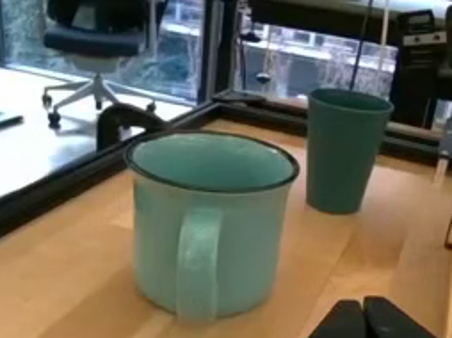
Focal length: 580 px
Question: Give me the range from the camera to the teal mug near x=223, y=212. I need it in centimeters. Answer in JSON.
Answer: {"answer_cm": 33.7}

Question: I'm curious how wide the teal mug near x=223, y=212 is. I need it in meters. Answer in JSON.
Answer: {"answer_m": 0.094}

